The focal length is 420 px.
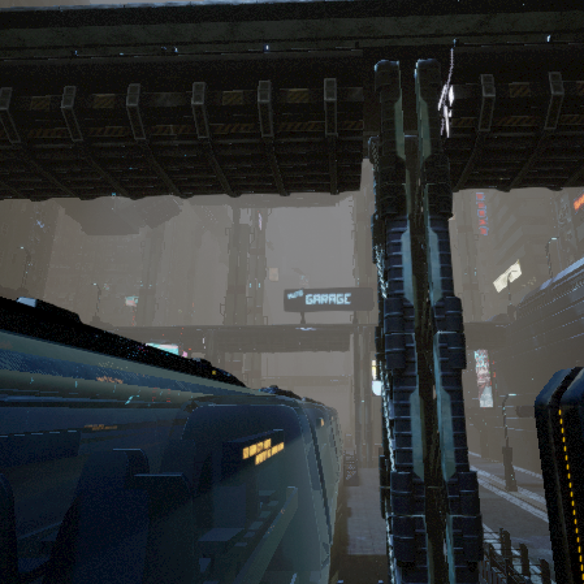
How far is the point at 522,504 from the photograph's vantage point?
2009 cm

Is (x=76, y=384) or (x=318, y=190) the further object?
(x=76, y=384)

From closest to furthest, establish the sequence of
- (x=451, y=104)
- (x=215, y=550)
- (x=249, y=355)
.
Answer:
(x=215, y=550) → (x=451, y=104) → (x=249, y=355)

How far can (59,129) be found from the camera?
9.34 meters

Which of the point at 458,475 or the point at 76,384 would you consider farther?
the point at 76,384

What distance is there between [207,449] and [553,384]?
21.3 ft

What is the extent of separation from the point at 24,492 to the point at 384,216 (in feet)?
43.6

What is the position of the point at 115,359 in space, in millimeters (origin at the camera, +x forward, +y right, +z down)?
(2891, -1152, 449)

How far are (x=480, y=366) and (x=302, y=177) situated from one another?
39338mm

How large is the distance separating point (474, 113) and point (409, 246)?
3209 mm

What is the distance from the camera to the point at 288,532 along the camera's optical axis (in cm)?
682

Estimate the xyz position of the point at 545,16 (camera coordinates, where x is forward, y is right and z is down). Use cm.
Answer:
(772, 496, -538)

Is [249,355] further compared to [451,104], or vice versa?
[249,355]

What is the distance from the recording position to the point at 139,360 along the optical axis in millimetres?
3234

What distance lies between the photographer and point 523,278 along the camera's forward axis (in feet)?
190

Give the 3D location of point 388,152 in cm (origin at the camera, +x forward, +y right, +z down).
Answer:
(840, 201, -285)

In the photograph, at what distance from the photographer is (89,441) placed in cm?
1377

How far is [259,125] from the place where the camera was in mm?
8800

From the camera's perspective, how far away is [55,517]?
39.0 feet

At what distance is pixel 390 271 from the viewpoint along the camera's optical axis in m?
7.73

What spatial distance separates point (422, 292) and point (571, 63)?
5621 millimetres

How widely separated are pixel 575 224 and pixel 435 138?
45256mm

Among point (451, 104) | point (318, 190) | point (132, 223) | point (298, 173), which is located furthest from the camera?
point (132, 223)
